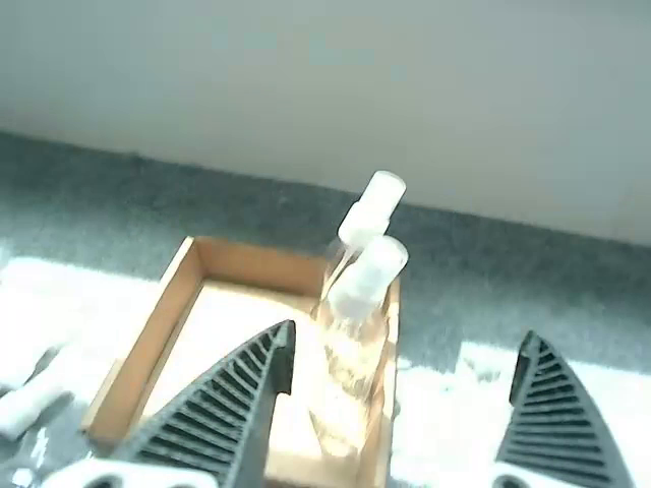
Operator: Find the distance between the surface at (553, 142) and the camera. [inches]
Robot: ~14.9 inches
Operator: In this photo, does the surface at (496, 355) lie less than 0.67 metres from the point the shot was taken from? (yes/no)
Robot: yes
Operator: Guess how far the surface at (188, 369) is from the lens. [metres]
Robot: ~0.296 metres
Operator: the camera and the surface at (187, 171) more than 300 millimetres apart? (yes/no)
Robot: yes
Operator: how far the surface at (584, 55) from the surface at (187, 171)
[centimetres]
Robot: ~34.8 centimetres
